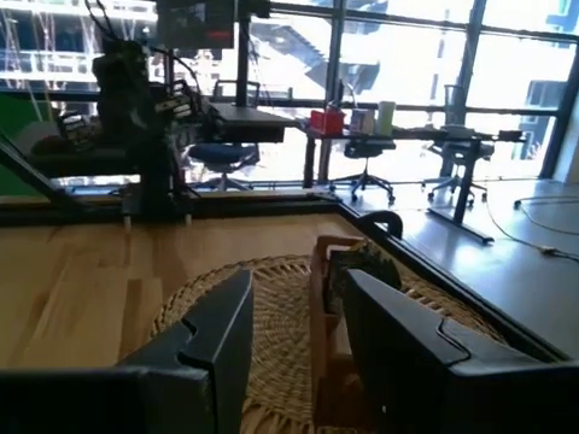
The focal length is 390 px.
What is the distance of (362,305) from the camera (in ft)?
0.303

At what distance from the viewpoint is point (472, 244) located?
3123mm

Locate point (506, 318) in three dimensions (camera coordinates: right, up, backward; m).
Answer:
(0.246, -0.116, -0.461)

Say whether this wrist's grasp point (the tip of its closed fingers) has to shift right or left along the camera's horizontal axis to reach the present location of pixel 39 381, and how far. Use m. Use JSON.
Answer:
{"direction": "left", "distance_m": 0.027}

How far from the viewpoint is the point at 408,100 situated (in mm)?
3878

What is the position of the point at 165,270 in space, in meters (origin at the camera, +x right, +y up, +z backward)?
(-0.169, -0.073, -0.529)

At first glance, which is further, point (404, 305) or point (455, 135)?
point (455, 135)

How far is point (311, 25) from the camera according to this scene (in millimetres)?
3353

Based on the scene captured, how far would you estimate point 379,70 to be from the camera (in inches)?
145.49

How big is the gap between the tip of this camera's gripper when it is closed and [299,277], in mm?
423

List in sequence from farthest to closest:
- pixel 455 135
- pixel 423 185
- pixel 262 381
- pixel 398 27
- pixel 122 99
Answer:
1. pixel 423 185
2. pixel 398 27
3. pixel 455 135
4. pixel 122 99
5. pixel 262 381

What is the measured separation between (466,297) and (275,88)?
3.119m

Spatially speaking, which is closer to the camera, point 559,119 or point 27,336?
point 27,336

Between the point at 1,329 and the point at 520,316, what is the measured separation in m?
2.433

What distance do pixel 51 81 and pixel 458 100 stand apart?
3709 millimetres

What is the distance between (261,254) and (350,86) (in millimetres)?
3349

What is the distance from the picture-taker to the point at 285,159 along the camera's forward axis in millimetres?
3417

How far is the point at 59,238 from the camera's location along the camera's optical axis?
60.1 centimetres

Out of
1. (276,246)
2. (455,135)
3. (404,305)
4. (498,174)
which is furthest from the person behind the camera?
(498,174)

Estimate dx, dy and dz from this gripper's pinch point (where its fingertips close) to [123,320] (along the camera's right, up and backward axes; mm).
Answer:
(-184, -93, -304)

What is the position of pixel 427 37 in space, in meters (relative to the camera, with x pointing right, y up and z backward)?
(1.292, 1.686, -3.763)

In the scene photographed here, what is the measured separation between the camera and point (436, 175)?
410.3 cm

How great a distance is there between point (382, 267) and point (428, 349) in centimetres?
33.5

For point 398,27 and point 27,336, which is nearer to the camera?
point 27,336

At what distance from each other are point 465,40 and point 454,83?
410mm

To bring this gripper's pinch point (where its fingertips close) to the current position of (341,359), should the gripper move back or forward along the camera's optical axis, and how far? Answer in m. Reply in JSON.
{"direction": "forward", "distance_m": 0.195}

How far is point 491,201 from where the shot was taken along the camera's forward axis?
13.639 feet
